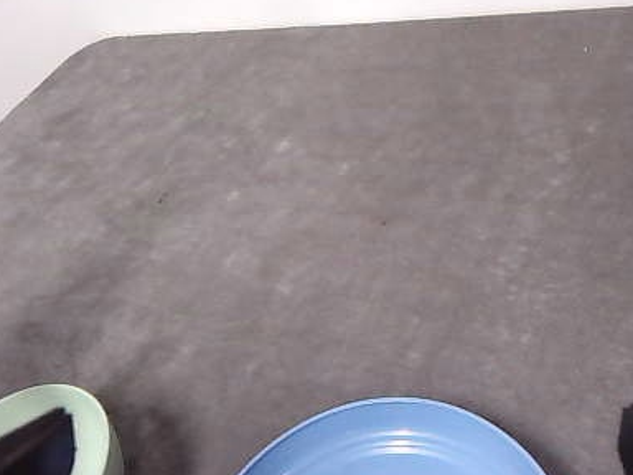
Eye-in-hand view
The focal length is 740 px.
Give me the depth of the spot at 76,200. Approximately 74.0 cm
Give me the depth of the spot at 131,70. Approximately 91.9 cm
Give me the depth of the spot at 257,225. Approximately 61.8 cm
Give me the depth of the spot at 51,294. Approximately 64.3 cm
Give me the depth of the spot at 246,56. Approximately 84.7 cm
